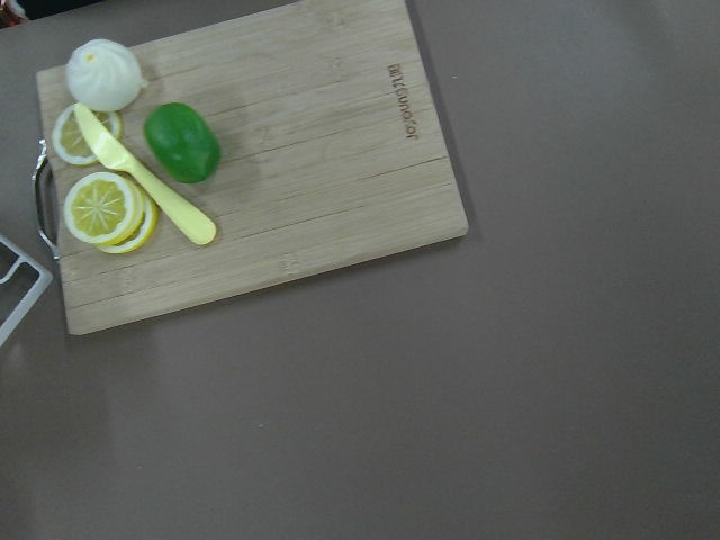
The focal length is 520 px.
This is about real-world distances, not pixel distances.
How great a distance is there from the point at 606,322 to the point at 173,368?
33.1 centimetres

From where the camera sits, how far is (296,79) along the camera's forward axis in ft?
1.398

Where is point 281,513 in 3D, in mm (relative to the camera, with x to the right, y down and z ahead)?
(-57, 175, 381)

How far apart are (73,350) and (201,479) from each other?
141mm

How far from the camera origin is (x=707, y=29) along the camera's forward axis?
431mm

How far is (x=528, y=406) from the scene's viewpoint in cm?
38.8

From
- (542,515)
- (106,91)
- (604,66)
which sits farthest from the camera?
(604,66)

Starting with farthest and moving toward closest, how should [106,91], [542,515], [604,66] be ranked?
1. [604,66]
2. [106,91]
3. [542,515]

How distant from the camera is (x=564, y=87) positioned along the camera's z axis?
0.427m

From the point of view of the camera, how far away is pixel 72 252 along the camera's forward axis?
404 millimetres

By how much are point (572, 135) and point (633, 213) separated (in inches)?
3.07

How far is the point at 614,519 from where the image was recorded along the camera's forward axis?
374 mm

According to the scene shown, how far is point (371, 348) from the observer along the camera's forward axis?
15.68 inches

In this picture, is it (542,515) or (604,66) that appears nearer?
(542,515)

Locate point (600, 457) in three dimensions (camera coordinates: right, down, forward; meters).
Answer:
(0.174, 0.134, 0.381)

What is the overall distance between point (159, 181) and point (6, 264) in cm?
13.3

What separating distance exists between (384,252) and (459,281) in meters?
0.062

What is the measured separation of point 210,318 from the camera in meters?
0.406

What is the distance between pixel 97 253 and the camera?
1.324 ft

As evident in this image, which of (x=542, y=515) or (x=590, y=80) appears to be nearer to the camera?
(x=542, y=515)

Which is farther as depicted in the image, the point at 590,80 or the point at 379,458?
the point at 590,80

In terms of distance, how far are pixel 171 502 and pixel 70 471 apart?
81 mm

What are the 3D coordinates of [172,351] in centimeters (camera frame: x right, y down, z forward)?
(-14.4, 6.0, 40.2)
